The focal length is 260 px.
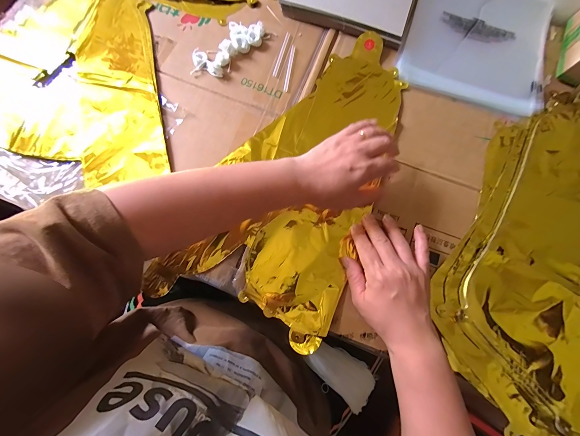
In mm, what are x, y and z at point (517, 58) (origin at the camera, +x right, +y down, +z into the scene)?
(355, -248, 412)

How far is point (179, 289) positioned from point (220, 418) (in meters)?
0.31

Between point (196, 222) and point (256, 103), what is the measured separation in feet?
0.74

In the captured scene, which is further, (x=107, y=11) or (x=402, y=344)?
(x=107, y=11)

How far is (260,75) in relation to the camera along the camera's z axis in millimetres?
402

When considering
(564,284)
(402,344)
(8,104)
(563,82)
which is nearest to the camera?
(402,344)

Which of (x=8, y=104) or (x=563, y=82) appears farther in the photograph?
(x=563, y=82)

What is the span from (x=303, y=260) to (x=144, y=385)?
203 mm

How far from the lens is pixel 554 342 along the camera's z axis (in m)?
0.32

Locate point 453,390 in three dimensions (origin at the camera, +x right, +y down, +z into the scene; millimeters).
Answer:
(163, 172, 263)

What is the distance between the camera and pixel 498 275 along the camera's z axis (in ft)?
1.11

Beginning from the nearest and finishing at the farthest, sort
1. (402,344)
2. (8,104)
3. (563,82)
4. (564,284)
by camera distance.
(402,344)
(564,284)
(8,104)
(563,82)

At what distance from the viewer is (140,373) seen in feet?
0.70

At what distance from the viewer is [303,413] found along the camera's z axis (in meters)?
0.37

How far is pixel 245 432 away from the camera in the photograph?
219 millimetres

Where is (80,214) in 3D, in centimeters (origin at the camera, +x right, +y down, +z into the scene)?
(-15.8, -0.2, 19.9)

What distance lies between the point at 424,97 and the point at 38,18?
0.61 m

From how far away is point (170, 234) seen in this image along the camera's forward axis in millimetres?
244

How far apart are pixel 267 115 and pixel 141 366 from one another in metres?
0.33

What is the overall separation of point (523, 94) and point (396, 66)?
193mm

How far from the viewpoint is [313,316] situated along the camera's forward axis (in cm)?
32.5

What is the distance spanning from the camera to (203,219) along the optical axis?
25.0 cm
